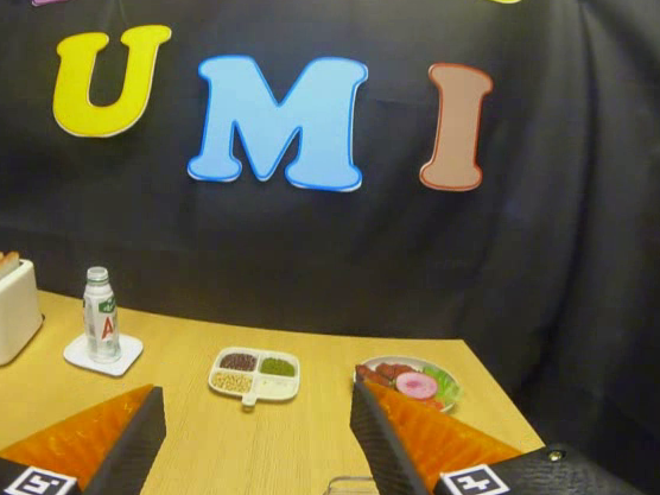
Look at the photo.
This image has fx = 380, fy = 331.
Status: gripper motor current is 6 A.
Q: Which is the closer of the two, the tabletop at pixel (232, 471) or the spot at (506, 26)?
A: the tabletop at pixel (232, 471)
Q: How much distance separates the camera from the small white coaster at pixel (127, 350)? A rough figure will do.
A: around 0.60 m
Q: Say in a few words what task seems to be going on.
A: Handling food and tableware on a table
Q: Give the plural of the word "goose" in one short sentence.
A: The plural of "goose" is "geese".
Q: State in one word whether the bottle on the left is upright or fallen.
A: Upright
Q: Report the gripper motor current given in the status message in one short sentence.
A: The gripper motor current is 6 A.
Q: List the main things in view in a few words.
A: Bottle, coaster, divided dish, plate of food, toaster, wall letters, gripper
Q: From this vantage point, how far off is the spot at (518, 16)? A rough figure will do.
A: around 0.59 m
